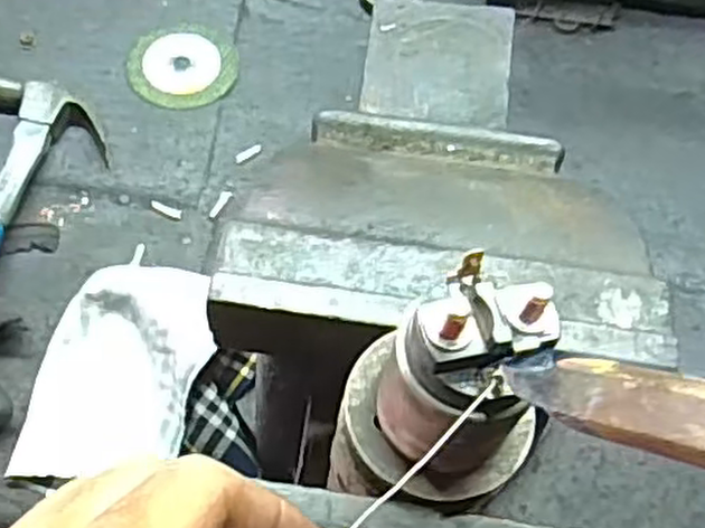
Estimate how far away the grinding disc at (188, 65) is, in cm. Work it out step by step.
Opposite edges: (126, 70), (237, 70)
Real size ≈ 10.0 cm
Size in the image = 237 - 126 = 111 px
Focal length ≈ 820 px
Distance = focal length × real size / size in the image = 820 × 10.0 / 111 = 73.9 cm
